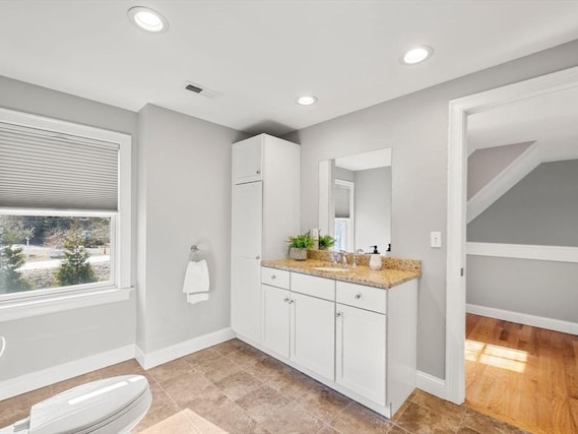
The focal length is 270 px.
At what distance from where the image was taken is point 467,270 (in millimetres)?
3876

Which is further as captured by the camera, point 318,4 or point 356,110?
point 356,110

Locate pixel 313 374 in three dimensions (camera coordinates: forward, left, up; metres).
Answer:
(2.20, -0.20, -1.26)

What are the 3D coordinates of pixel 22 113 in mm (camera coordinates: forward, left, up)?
(2081, 1974, 770)

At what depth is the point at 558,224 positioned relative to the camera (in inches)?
133

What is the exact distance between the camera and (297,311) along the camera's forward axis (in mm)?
2261

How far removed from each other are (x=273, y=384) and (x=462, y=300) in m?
1.56

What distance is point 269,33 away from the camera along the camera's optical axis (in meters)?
1.52

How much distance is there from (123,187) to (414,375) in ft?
9.62

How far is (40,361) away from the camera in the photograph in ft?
7.05

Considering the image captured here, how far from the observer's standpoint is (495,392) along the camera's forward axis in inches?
79.6

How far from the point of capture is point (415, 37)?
1.52 m

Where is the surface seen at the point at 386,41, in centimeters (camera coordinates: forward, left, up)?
(156, -56, 101)

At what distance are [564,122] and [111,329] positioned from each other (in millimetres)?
4593

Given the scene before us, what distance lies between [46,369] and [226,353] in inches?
54.4

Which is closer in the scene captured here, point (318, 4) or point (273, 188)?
point (318, 4)

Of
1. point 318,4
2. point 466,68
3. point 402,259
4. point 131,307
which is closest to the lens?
point 318,4

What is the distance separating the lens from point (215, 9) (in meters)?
1.36

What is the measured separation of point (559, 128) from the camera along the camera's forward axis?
2.66m

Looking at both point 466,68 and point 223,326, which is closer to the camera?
point 466,68

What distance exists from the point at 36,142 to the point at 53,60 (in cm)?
71

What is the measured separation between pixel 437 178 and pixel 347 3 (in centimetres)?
132

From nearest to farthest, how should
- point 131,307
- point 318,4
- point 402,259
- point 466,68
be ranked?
1. point 318,4
2. point 466,68
3. point 402,259
4. point 131,307
